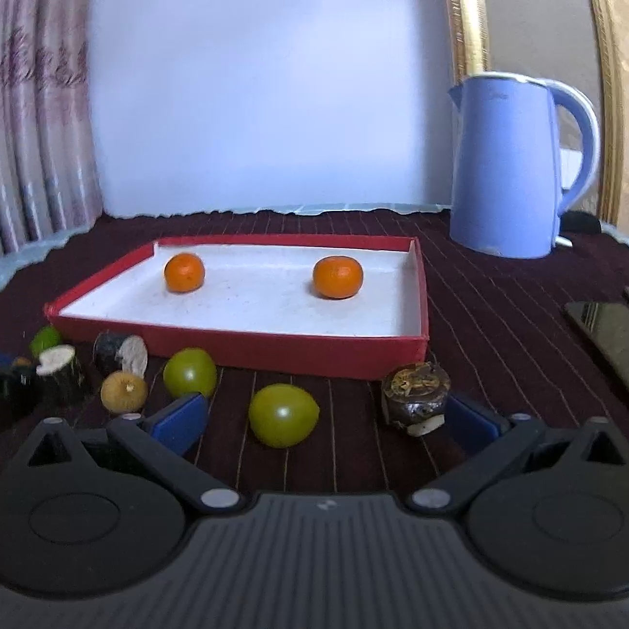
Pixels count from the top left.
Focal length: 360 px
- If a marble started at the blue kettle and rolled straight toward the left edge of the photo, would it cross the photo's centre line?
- yes
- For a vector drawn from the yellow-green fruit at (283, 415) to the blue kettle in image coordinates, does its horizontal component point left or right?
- right
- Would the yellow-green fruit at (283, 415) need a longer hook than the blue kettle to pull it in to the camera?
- no
